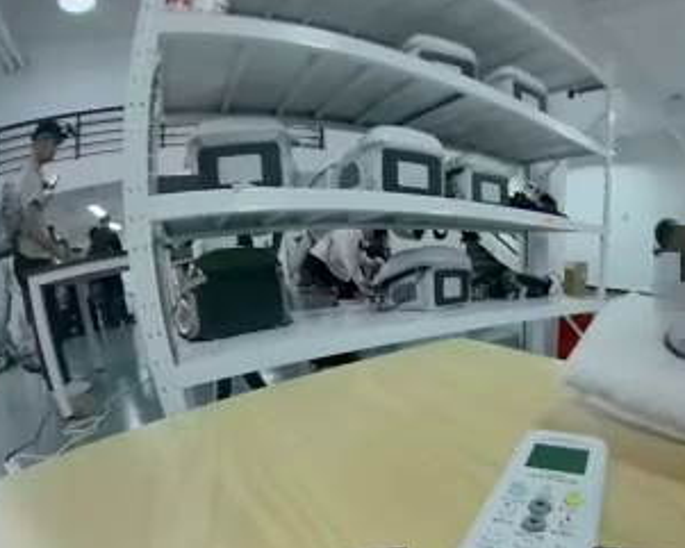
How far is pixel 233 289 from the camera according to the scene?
109.4cm

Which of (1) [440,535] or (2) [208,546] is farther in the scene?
(2) [208,546]

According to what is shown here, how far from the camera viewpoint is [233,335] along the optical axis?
3.582ft

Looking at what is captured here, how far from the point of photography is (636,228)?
383.7 cm

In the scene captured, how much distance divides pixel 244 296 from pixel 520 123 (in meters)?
1.206

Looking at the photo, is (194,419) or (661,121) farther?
(661,121)

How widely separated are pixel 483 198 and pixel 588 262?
4.431m

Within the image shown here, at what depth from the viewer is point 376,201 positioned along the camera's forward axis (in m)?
0.981

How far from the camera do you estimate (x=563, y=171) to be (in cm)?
194.0

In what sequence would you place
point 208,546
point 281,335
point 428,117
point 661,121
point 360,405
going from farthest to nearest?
point 661,121 → point 428,117 → point 281,335 → point 360,405 → point 208,546

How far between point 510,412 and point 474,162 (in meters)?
1.317

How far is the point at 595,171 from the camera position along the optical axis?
4173 mm

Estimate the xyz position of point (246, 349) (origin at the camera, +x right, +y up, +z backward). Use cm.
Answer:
(-25.0, -18.0, -93.4)

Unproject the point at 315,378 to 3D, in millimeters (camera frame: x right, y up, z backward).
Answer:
(-34, -110, -382)

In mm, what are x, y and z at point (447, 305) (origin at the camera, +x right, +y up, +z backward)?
(394, -113, -1313)

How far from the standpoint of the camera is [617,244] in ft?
13.342

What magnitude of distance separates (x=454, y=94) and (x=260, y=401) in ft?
3.971

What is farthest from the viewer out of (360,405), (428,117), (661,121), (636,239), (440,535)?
(636,239)

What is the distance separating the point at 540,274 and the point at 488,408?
6.712 ft

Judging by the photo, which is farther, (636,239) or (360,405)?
(636,239)

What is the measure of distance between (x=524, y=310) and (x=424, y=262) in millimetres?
479

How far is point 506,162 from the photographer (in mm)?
1932

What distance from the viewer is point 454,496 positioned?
145mm
